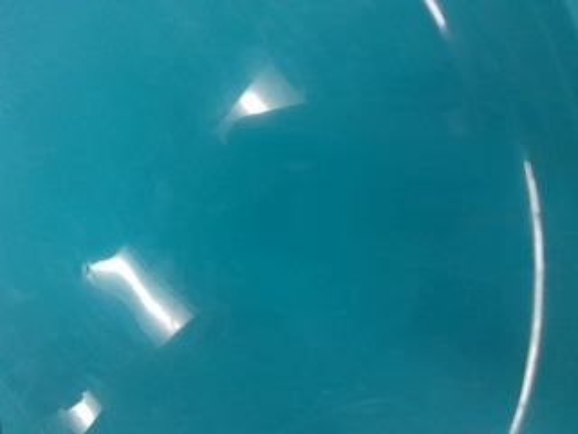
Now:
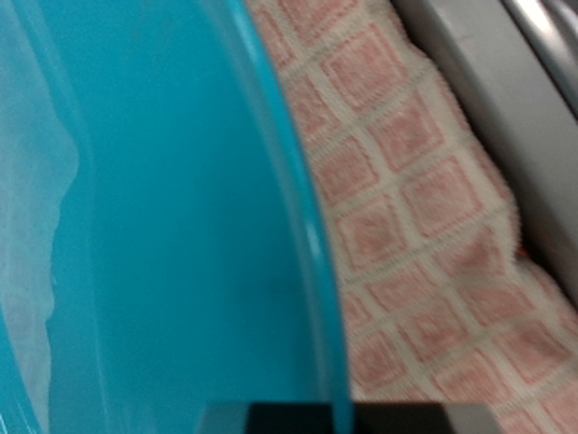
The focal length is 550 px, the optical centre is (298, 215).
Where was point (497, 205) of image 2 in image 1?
out of view
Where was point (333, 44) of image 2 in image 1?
out of view
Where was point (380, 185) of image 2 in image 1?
out of view
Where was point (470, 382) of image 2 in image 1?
out of view
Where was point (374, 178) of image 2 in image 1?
out of view
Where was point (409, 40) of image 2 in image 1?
out of view
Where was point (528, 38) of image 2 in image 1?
out of view
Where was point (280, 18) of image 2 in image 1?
out of view
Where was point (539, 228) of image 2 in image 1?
out of view
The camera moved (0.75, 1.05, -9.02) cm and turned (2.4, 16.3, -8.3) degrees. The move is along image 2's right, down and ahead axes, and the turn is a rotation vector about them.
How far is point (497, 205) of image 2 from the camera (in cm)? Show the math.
Match in image 1: out of view, so can't triangulate
Estimated depth ≈ 14.8 cm
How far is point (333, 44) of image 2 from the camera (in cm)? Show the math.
Match in image 1: out of view, so can't triangulate
Estimated depth ≈ 15.0 cm
